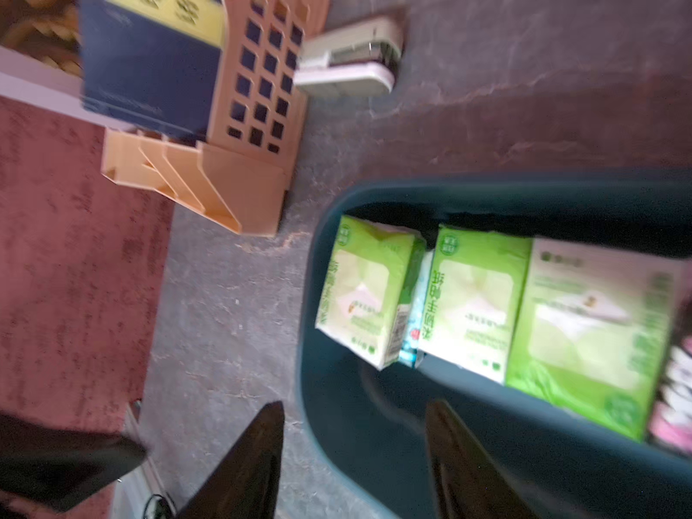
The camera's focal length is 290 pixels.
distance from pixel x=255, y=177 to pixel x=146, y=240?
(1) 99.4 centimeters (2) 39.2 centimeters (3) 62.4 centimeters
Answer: (2) 39.2 centimeters
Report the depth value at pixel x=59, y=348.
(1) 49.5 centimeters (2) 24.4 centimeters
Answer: (1) 49.5 centimeters
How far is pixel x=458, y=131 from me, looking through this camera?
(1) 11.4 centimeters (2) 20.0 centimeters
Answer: (2) 20.0 centimeters
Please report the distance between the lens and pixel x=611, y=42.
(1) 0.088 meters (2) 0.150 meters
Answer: (2) 0.150 meters
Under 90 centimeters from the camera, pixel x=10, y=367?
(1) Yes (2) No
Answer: (1) Yes
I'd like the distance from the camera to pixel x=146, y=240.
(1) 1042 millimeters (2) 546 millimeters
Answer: (2) 546 millimeters
